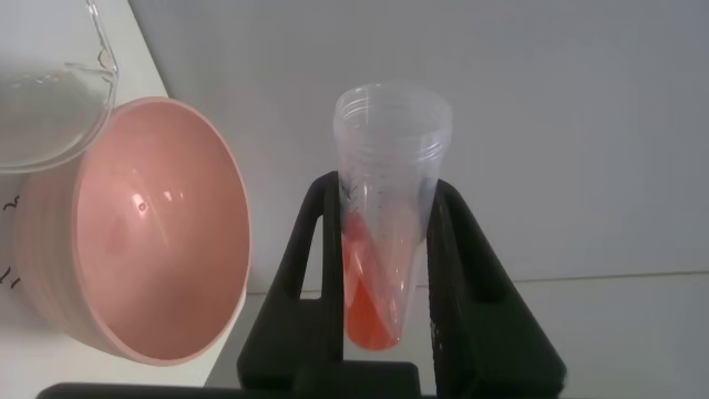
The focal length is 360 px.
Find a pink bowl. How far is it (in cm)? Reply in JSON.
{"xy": [134, 237], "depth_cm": 24.1}
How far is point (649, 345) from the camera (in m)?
0.419
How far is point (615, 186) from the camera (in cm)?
32.7
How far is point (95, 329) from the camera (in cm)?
14.9
